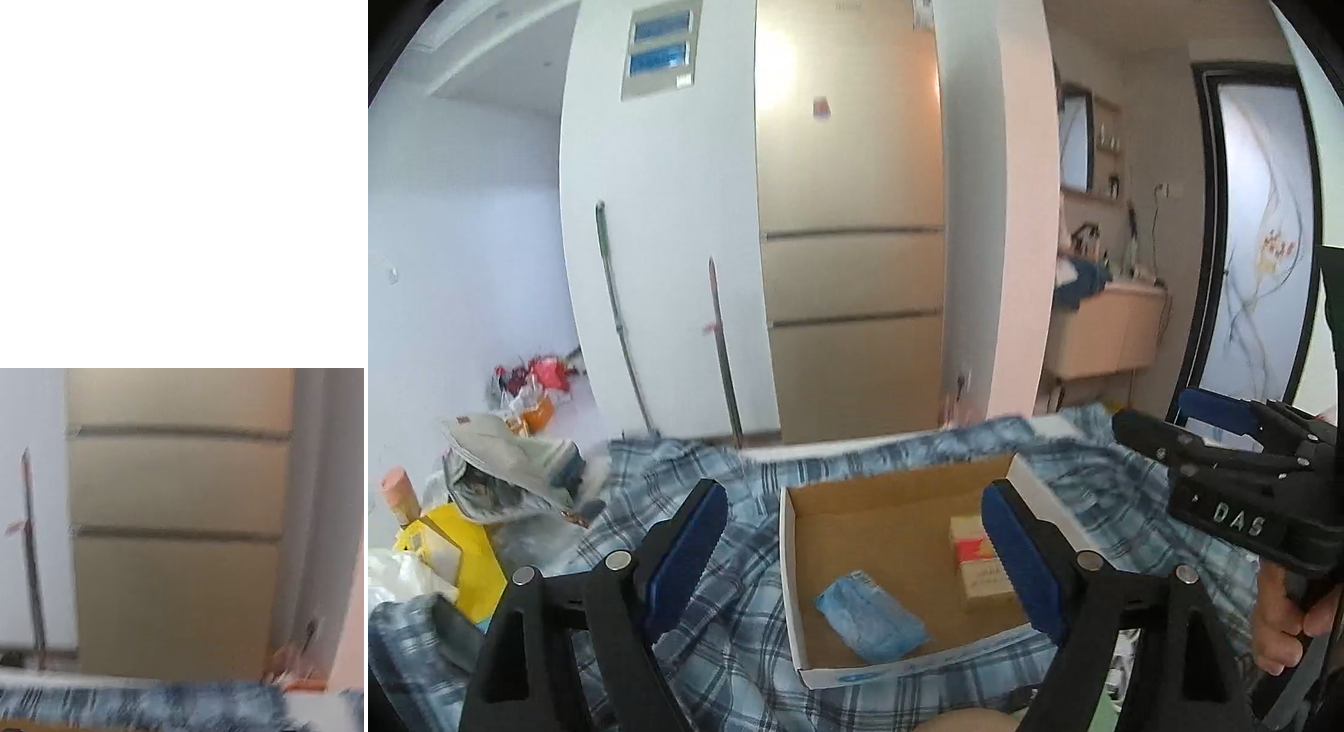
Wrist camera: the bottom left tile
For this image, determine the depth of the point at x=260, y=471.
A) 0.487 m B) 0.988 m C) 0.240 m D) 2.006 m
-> B
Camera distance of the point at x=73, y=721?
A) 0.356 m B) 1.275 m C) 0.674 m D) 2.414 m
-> A
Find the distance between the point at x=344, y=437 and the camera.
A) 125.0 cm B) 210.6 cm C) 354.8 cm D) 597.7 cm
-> A
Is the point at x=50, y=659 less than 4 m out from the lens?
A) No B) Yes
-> B
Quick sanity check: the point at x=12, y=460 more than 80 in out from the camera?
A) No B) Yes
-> A
